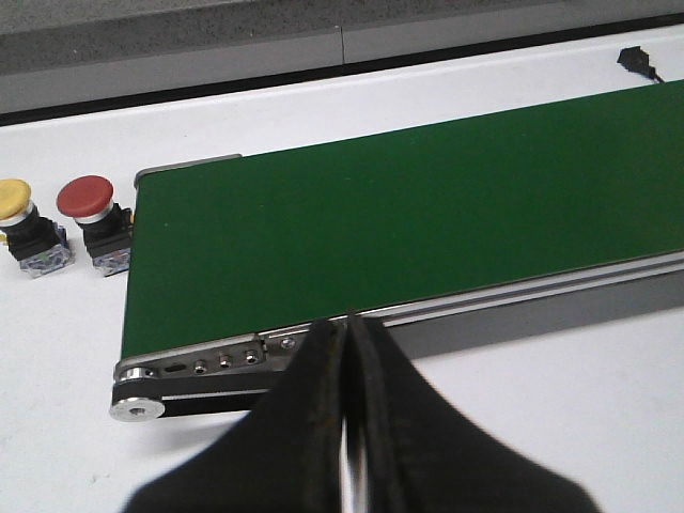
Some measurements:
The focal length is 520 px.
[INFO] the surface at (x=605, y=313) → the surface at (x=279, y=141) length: 31.5 centimetres.
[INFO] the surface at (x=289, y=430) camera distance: 7.2 centimetres.
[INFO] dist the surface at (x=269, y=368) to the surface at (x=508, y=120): 25.2 centimetres.
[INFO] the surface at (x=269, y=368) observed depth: 30.7 centimetres.
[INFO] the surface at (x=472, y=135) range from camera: 39.0 centimetres.
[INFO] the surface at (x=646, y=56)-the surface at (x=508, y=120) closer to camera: The surface at (x=508, y=120).
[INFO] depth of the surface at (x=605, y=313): 36.3 centimetres.
